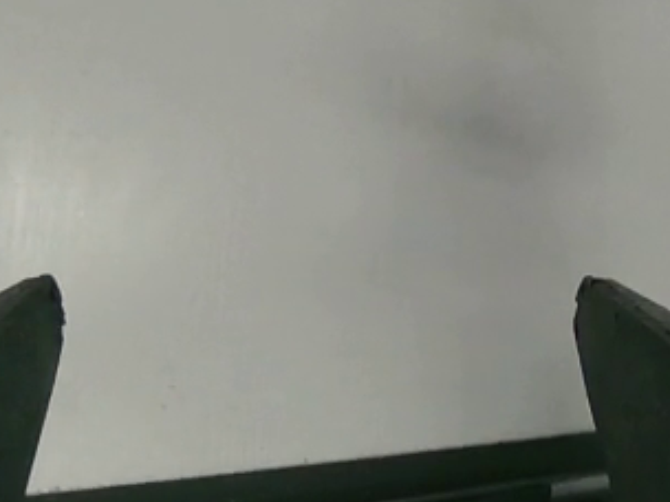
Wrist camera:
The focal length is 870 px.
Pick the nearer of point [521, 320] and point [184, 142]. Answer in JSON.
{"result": "point [184, 142]"}
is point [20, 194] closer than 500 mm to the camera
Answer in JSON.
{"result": true}
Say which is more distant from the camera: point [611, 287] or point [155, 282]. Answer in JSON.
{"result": "point [155, 282]"}
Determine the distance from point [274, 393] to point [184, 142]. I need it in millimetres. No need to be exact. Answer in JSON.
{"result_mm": 153}
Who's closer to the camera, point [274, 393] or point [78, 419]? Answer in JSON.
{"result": "point [78, 419]"}
